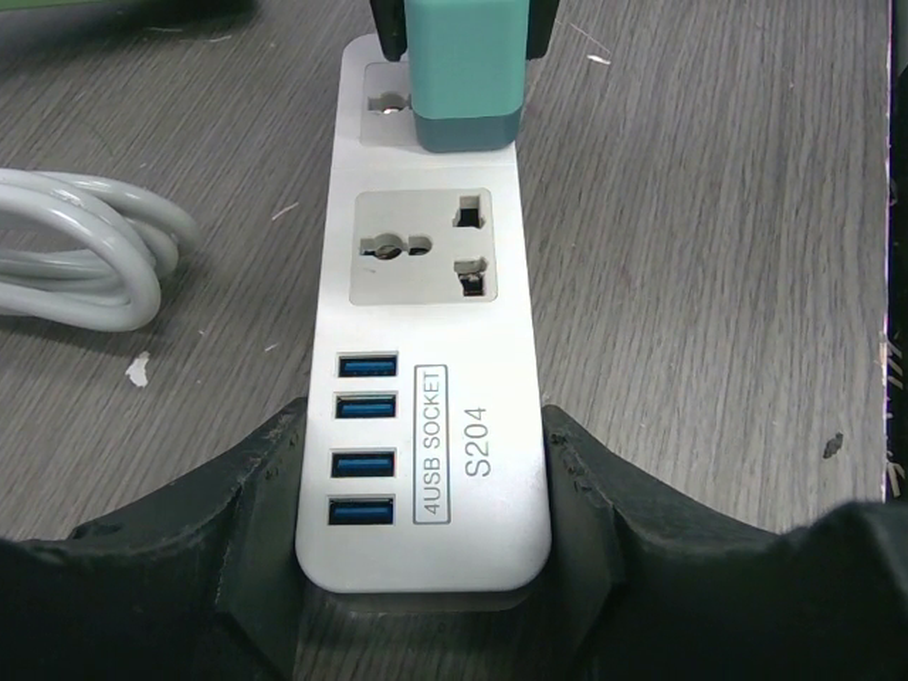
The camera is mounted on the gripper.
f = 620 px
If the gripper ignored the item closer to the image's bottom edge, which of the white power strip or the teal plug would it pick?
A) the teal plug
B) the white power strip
A)
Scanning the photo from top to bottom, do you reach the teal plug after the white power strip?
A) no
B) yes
A)
